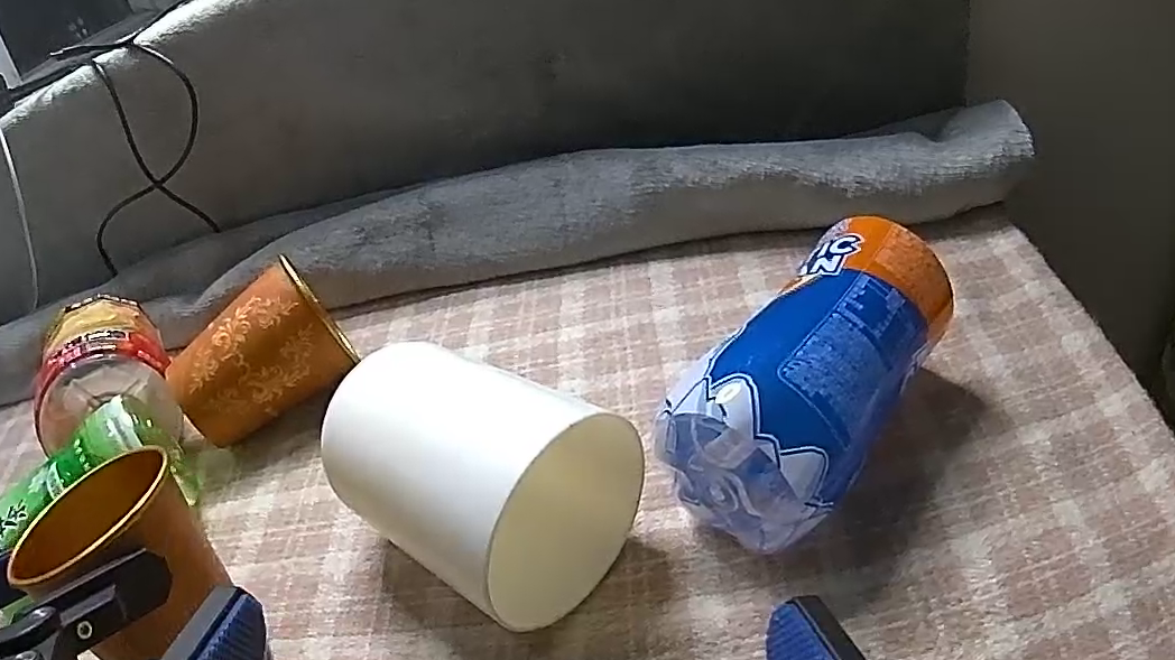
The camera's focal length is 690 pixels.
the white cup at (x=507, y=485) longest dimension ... 11 centimeters
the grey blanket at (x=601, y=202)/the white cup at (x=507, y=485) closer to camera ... the white cup
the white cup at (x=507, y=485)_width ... 6 centimeters
